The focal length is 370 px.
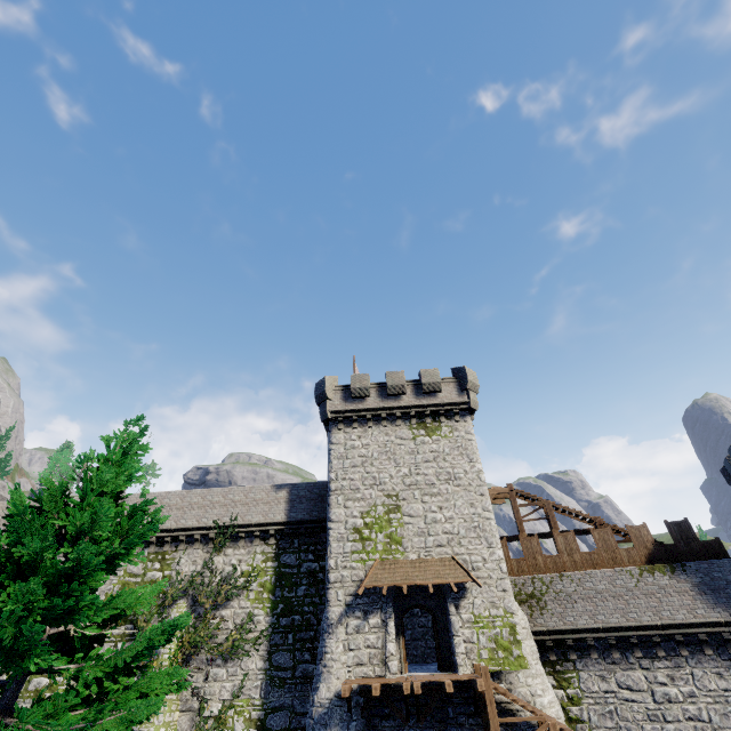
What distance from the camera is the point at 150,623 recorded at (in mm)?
21500

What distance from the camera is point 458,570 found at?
1939 cm

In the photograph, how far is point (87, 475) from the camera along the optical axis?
6.64 m

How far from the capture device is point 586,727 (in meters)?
17.5

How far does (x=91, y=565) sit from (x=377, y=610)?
1729 centimetres

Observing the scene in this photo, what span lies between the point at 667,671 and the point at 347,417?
825 inches

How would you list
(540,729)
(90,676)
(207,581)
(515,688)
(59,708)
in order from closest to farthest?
(59,708) < (90,676) < (540,729) < (515,688) < (207,581)

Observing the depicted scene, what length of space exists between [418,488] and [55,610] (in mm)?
19518

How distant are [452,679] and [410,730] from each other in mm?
3476

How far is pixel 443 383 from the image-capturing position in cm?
2638

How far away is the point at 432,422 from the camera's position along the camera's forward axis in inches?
990

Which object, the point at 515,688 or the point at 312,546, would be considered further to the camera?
the point at 312,546

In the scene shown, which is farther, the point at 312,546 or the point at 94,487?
the point at 312,546

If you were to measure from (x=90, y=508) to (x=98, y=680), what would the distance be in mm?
2517

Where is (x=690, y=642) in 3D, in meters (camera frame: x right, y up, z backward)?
(15.99, -13.63, -17.98)

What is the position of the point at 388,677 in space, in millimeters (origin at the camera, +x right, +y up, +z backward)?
(1099, -14663, -17156)

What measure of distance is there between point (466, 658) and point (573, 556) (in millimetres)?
8819

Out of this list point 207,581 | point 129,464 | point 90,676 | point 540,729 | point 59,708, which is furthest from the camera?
point 207,581

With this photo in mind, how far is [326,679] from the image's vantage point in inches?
685

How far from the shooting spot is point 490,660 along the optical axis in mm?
17516

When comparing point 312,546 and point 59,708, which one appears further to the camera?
point 312,546

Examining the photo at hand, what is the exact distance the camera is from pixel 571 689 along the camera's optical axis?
18.4 m

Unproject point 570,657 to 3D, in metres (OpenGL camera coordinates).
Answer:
(10.61, -15.11, -18.92)
